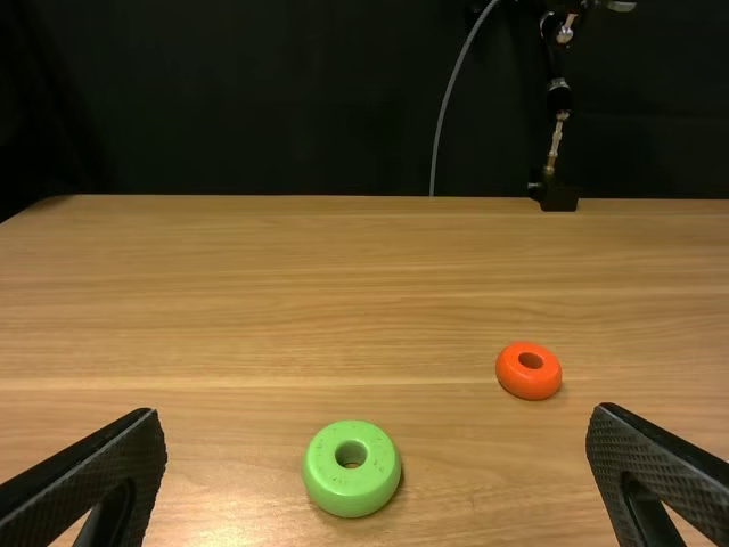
<question>Work out how far the spot at pixel x=138, y=340 is from the camera's viewpoint. [cm] Round it. Tell me briefly.</question>
<answer>Roughly 34 cm.</answer>
<question>Please report the distance between the lens and the spot at pixel x=670, y=408. [cm] Round it. Answer in a sentence.</question>
<answer>I'd estimate 29 cm.</answer>
<question>For this image, determine the depth of the spot at pixel x=615, y=40. [cm] Round it. Answer in a sentence.</question>
<answer>It's roughly 62 cm from the lens.</answer>
<question>What's the 3D distance the spot at pixel x=138, y=340 to the spot at pixel x=615, y=40? [cm] Round it. Tell me briefly.</question>
<answer>Somewhere around 71 cm.</answer>
